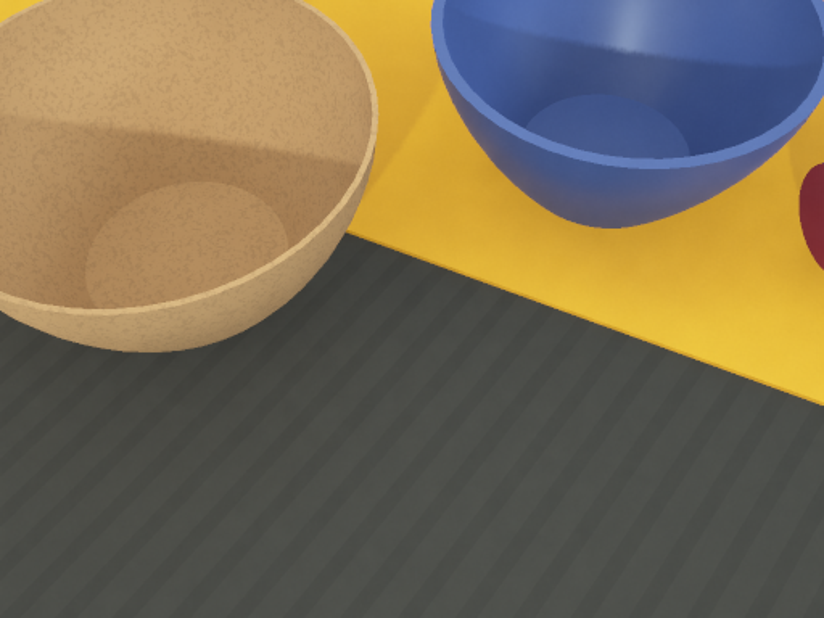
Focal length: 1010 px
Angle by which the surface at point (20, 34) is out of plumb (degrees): 7°
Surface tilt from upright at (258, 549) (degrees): 90°
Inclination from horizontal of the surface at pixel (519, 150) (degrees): 78°
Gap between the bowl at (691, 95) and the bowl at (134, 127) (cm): 2 cm
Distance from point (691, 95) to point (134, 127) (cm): 16 cm
